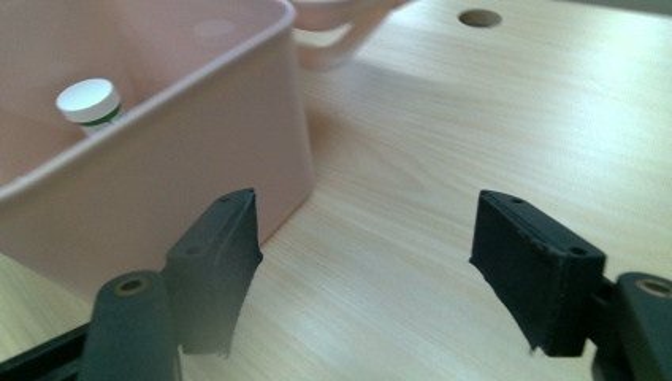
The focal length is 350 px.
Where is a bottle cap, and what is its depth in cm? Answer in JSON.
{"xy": [86, 99], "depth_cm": 25.1}
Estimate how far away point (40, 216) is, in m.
0.104
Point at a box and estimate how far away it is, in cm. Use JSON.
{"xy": [198, 143], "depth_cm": 14.1}
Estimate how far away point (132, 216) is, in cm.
12.9
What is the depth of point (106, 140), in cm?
10.8
